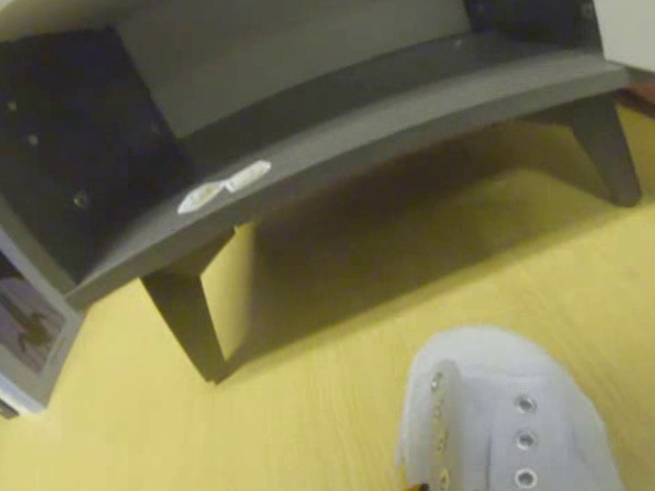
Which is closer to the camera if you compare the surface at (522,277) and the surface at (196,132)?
the surface at (522,277)
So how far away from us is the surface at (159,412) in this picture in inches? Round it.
13 inches
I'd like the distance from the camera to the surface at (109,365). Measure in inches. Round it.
17 inches
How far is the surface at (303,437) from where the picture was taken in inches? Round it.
10 inches
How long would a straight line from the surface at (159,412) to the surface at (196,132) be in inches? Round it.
12 inches
